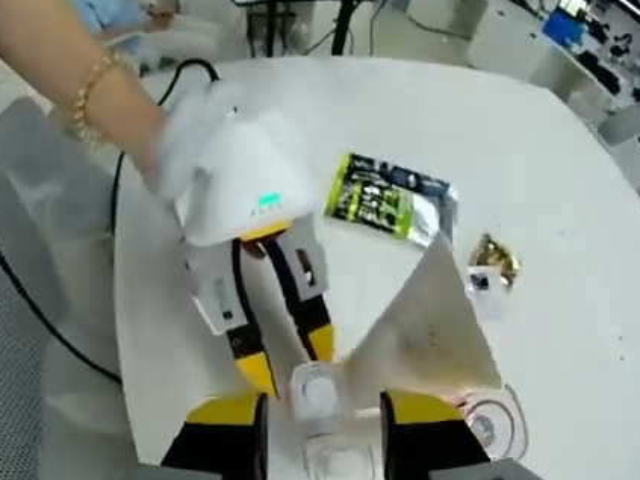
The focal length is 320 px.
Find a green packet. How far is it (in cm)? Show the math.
Position in the image: (400, 202)
Opposite edges: (334, 182), (456, 220)
Span in pixels = sqrt((456 - 334)^2 + (220 - 182)^2) = 128 px
Real span ≈ 15.7 cm
Distance from the camera = focal length * real span / span in pixels = 320 * 15.7 / 128 = 39.2 cm
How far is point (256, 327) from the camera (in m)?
0.21
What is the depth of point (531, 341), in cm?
30.6
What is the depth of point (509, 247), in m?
0.37
